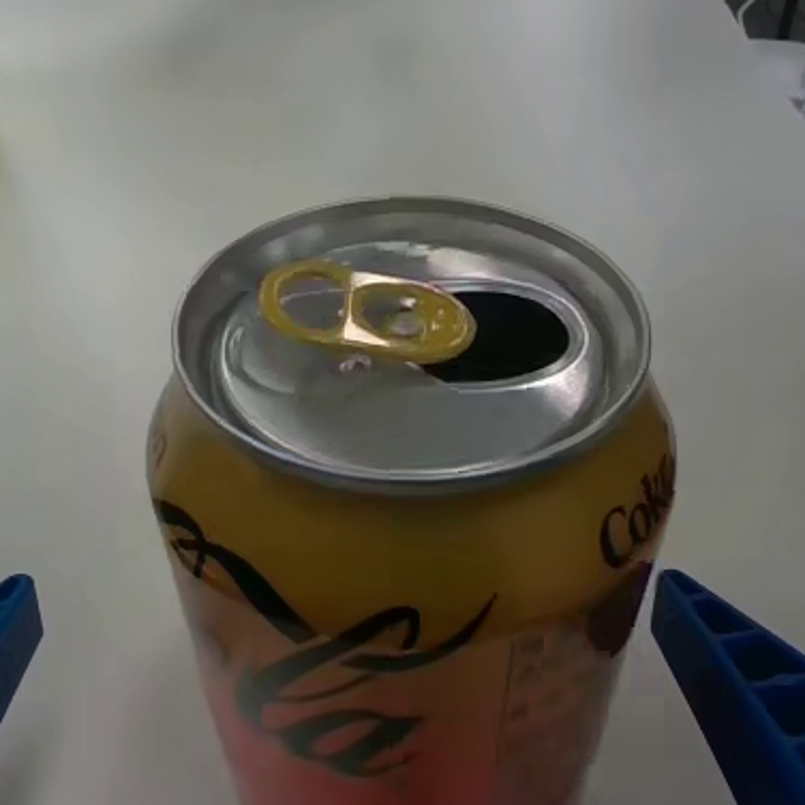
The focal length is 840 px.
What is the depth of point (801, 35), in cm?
247.9
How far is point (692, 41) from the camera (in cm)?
51.5
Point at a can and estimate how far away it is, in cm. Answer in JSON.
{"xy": [407, 589], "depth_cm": 8.3}
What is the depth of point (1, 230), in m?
0.371
